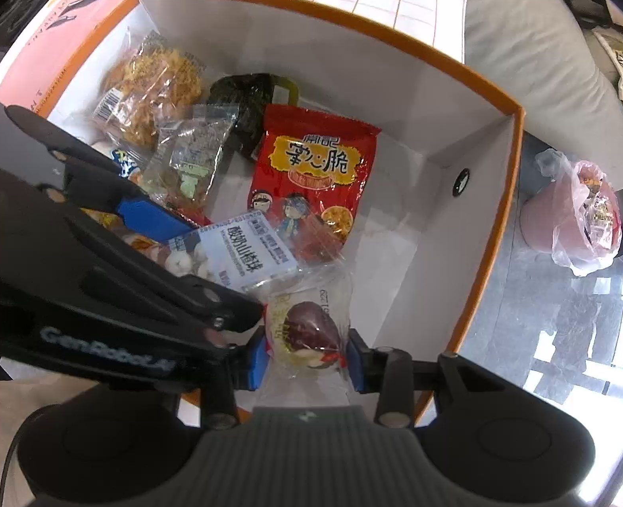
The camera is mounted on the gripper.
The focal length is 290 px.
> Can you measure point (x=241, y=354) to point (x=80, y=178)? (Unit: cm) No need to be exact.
9 cm
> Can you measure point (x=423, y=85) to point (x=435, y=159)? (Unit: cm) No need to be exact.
8 cm
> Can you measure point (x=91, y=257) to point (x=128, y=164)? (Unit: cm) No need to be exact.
19 cm
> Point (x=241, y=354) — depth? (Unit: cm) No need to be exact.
9 cm, roughly.
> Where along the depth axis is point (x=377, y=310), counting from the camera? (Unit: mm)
About 223 mm from the camera.
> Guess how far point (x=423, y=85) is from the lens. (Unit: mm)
It's roughly 153 mm from the lens.
